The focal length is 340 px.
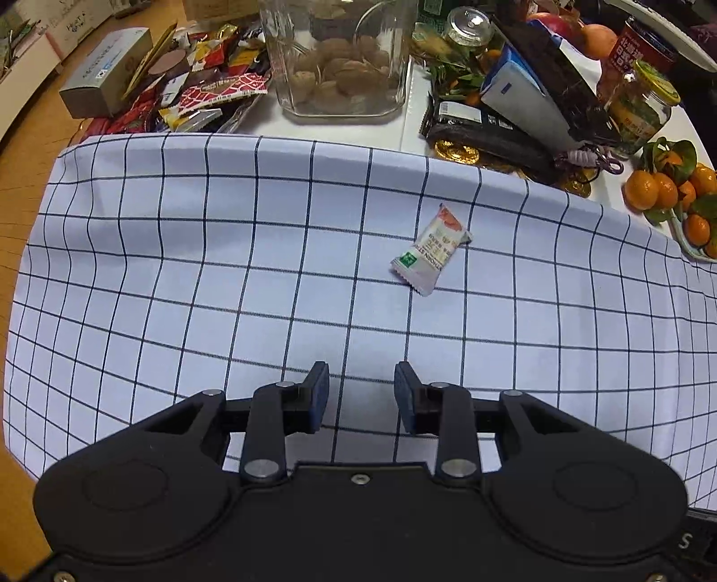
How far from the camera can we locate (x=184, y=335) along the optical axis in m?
0.221

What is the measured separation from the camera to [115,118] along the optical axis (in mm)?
271

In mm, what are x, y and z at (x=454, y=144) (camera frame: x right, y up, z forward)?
(76, 122, 252)

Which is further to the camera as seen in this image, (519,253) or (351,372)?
(519,253)

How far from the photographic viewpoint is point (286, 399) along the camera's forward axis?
0.326 ft

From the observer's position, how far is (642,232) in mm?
231

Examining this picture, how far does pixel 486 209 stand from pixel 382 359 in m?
0.134

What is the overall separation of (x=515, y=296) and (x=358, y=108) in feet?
0.677

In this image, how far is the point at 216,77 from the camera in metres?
0.267

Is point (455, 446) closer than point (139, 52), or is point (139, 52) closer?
point (455, 446)

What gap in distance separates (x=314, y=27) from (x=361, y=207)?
14.4 centimetres

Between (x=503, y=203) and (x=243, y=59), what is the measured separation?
0.310 m

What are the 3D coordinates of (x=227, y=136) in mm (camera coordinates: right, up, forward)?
(-97, 113, 210)

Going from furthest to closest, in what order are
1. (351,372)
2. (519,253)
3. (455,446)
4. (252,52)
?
1. (252,52)
2. (519,253)
3. (351,372)
4. (455,446)

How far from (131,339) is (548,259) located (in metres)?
0.340

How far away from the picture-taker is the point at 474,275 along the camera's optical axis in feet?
0.776

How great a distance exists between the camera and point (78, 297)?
0.228m

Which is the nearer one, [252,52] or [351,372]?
[351,372]

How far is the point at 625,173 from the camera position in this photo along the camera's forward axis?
27.8cm

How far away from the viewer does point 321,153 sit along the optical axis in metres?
0.213

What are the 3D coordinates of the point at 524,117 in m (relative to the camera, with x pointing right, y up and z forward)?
(0.139, 0.150, 0.235)

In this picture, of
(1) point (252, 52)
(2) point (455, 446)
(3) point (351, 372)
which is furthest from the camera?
(1) point (252, 52)

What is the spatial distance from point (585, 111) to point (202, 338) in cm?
34.9
